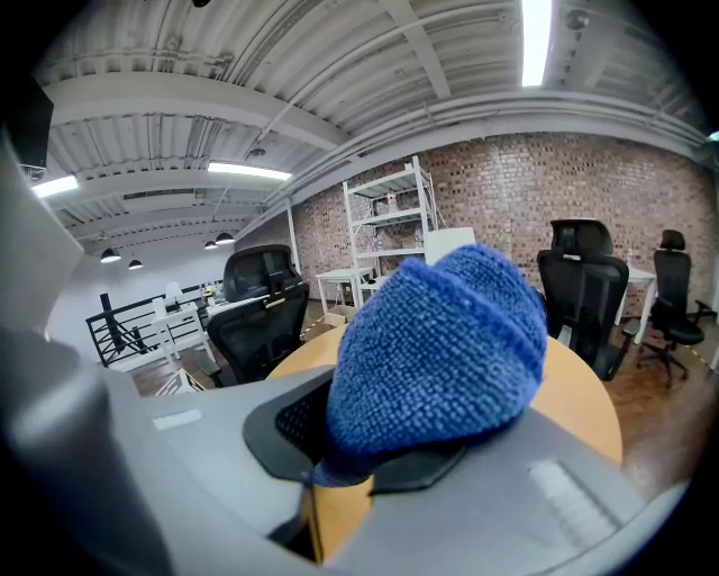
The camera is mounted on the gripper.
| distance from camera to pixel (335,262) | 3.37 meters |
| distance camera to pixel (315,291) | 3.97 meters |
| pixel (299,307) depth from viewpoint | 0.85 meters |
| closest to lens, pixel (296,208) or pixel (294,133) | pixel (294,133) |
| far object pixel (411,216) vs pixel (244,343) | pixel (411,216) |
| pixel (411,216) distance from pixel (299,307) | 1.85 meters |
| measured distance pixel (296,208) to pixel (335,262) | 1.69 meters |
